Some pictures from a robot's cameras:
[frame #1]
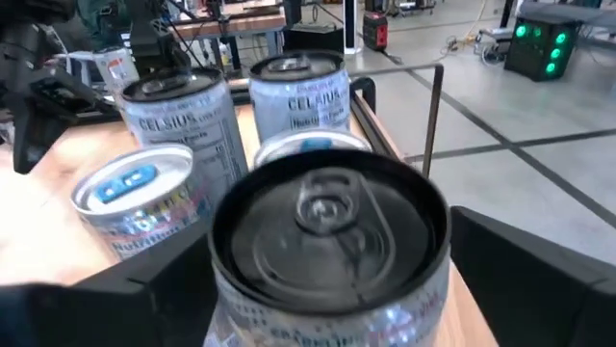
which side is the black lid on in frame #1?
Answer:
left
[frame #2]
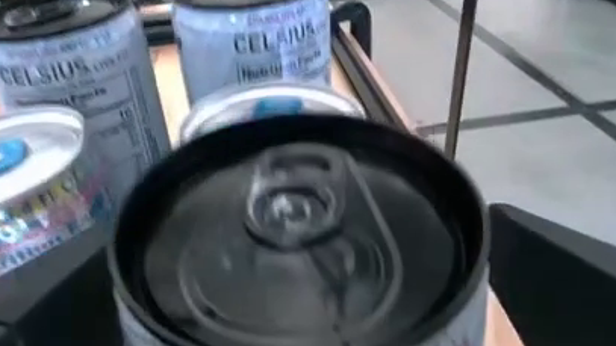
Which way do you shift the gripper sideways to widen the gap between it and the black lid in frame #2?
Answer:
right
